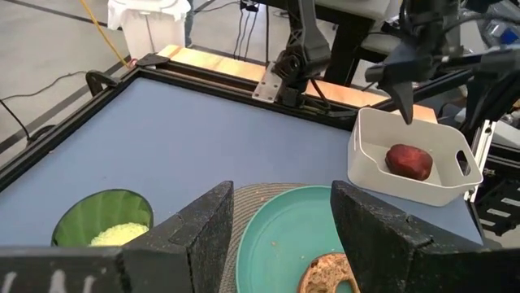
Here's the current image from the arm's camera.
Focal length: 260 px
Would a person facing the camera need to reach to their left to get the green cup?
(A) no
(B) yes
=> A
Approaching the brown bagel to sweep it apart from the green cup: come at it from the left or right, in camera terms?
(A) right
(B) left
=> B
